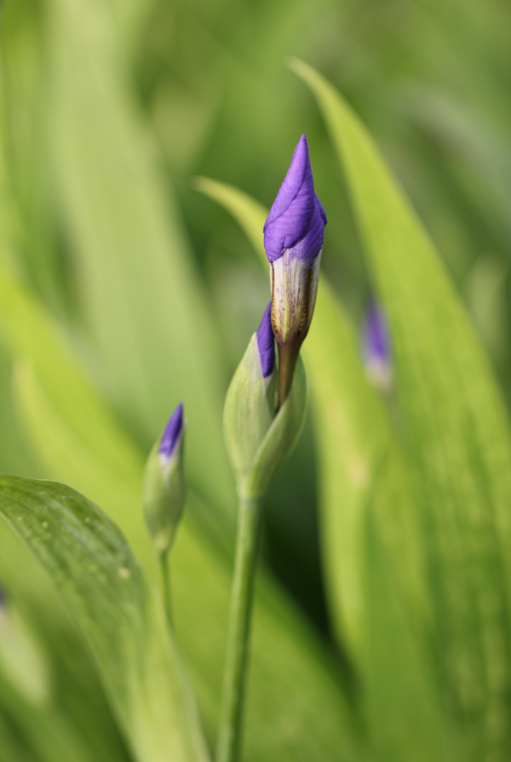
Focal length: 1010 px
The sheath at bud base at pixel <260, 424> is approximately 2.1 cm in width.
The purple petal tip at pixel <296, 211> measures 1.4 cm across.
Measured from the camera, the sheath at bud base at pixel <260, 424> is 27.7 cm away.
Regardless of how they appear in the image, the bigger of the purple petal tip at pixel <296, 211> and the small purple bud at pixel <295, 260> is the small purple bud.
